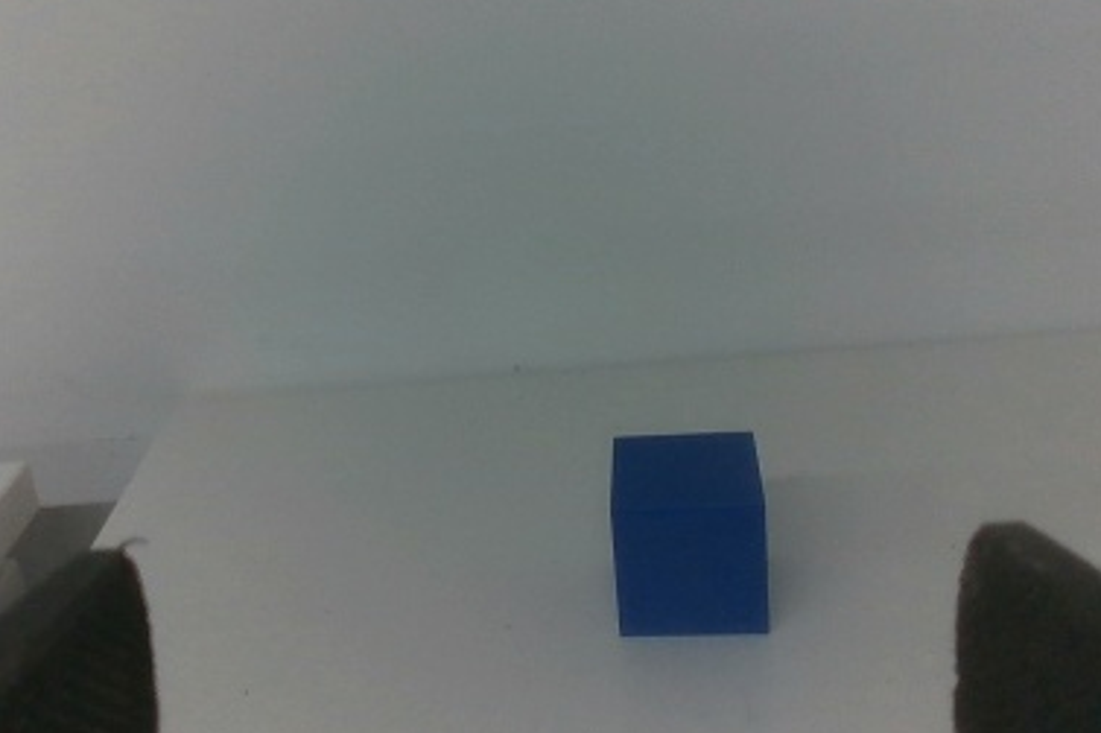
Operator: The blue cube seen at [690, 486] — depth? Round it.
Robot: 17 in
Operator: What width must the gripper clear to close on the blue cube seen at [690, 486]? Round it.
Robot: 2 in
